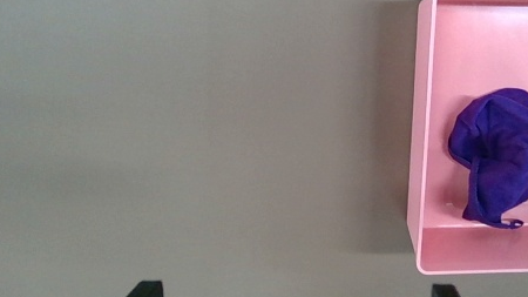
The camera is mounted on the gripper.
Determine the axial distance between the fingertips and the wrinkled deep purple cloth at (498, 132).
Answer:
Something like 384mm.
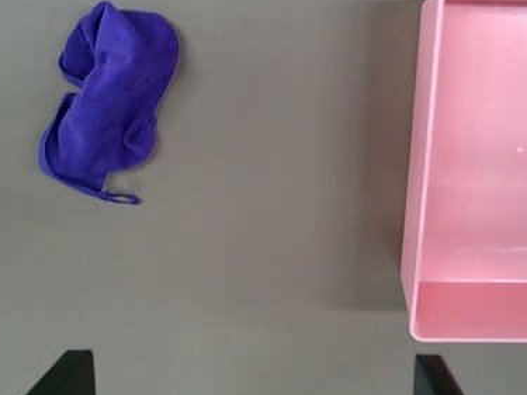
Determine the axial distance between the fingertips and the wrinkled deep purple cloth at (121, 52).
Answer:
Something like 327mm.
